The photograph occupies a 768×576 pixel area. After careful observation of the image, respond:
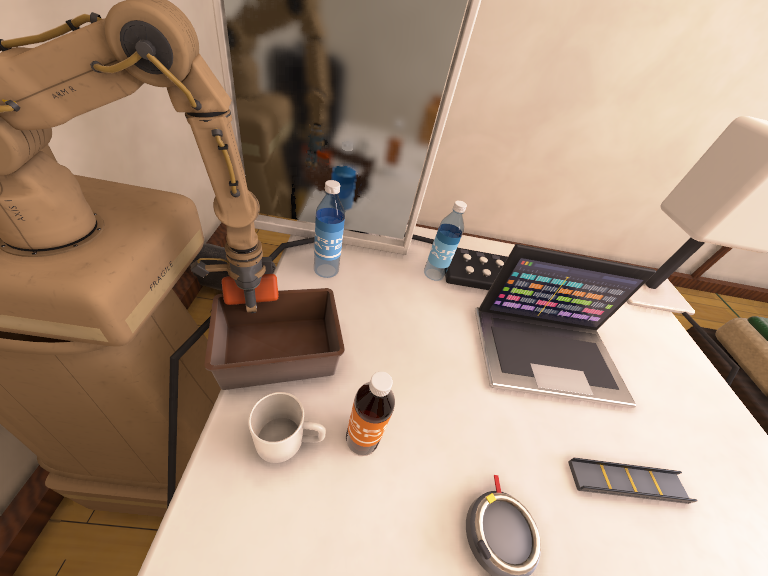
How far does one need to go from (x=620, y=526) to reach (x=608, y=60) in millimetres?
2026

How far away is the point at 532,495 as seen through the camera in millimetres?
562

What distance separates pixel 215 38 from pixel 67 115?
5.391ft

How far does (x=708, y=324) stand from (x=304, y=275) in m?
2.84

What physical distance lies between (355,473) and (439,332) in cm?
36.6

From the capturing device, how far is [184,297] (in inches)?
60.49

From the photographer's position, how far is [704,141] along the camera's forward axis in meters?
1.88

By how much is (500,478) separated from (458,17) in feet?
2.71

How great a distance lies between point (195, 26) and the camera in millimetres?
1409

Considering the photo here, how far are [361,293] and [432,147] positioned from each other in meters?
0.39

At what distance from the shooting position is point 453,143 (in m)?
1.96

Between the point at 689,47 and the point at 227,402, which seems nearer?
the point at 227,402

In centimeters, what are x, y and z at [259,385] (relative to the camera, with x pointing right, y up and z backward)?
(-23.4, -18.3, -61.4)

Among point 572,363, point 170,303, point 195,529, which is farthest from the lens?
point 572,363

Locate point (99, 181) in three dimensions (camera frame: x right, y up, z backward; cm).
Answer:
(-51.6, 19.3, -59.2)

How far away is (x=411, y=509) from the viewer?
1.690ft

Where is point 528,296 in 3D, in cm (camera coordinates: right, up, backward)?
(34.7, -2.0, -78.3)

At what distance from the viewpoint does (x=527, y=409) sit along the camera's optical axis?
679mm

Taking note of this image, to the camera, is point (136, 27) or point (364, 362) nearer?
point (136, 27)

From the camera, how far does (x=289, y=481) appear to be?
0.51 metres

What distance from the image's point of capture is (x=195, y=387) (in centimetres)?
77.5

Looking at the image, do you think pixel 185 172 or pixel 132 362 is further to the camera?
pixel 185 172

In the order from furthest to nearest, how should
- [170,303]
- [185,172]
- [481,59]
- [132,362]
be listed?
[481,59], [185,172], [170,303], [132,362]
